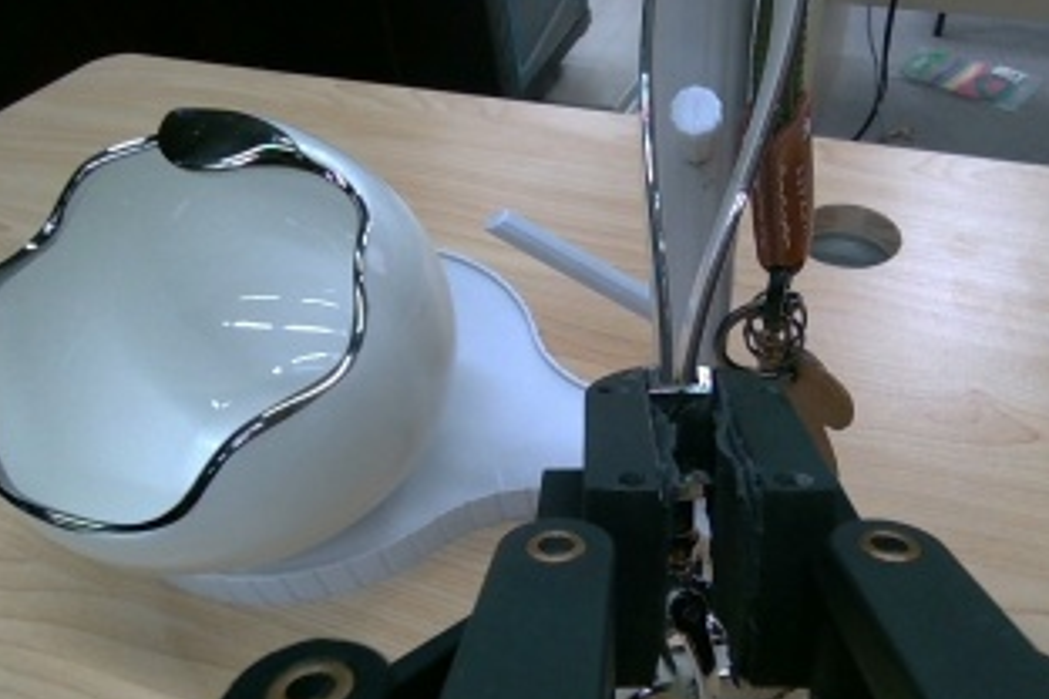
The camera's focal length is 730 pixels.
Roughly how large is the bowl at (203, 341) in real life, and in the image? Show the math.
Physical size: about 12.1 cm
Edge pixels: (48, 533), (375, 177)
Apparent size = sqrt((375 - 48)^2 + (533 - 177)^2) = 483 px
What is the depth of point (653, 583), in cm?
7.9
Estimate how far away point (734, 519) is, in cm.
8.4
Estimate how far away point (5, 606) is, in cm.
23.9
